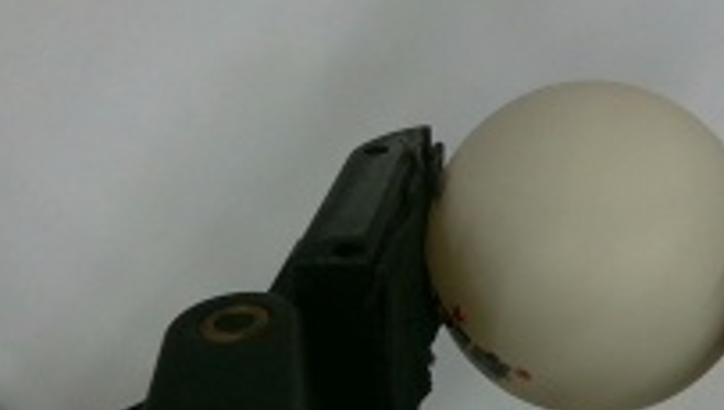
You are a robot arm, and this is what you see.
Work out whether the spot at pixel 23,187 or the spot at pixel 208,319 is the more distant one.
The spot at pixel 23,187
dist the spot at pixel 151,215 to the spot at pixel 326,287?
About 20.4 centimetres
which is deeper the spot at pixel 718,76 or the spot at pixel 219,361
The spot at pixel 718,76
